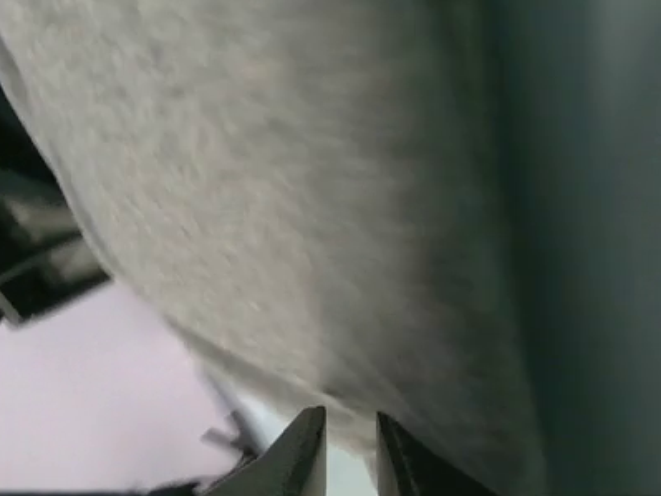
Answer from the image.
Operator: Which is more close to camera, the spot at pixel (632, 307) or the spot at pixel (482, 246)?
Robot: spot at pixel (632, 307)
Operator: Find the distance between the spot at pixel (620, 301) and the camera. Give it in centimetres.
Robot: 9.7
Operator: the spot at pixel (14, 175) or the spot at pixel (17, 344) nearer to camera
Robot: spot at pixel (14, 175)
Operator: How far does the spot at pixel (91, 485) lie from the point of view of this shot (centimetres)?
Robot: 90.6
